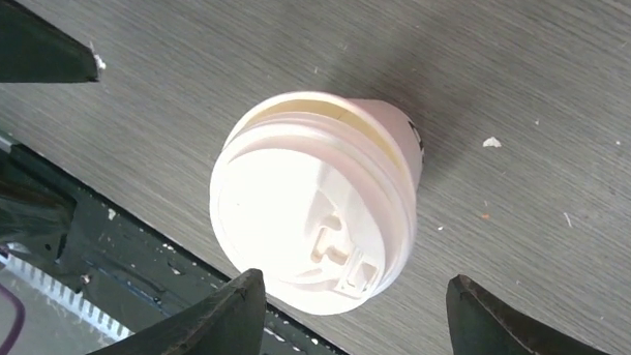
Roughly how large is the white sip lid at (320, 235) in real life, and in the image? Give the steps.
Real size ≈ 8.3 cm
Endpoints: (245, 128), (365, 299)
Apparent size = √((365 - 245)² + (299 - 128)²) = 209 px
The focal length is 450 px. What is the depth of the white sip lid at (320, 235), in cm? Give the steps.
Depth = focal length × real size / apparent size = 450 × 8.3 / 209 = 17.9 cm
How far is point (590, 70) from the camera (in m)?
0.24
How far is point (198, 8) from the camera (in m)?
0.28
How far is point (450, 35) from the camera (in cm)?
25.1
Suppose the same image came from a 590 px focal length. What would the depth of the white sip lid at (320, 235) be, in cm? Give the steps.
Depth = focal length × real size / apparent size = 590 × 8.3 / 209 = 23.4 cm
